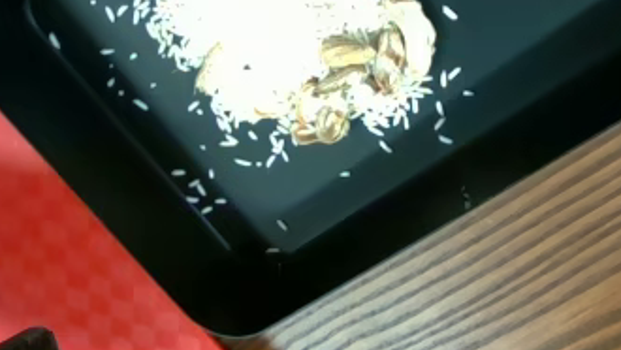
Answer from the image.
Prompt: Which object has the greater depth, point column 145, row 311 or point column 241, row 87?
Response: point column 145, row 311

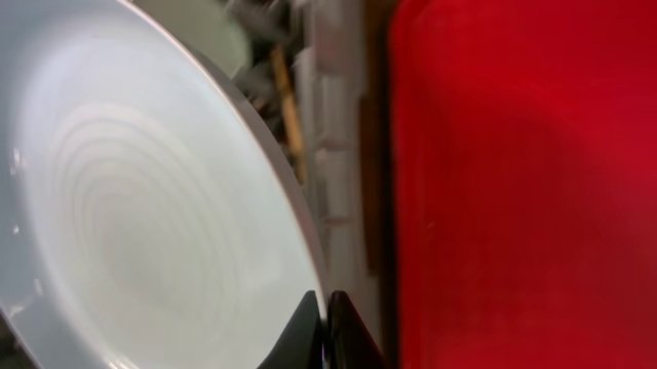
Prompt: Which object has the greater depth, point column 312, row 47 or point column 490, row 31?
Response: point column 490, row 31

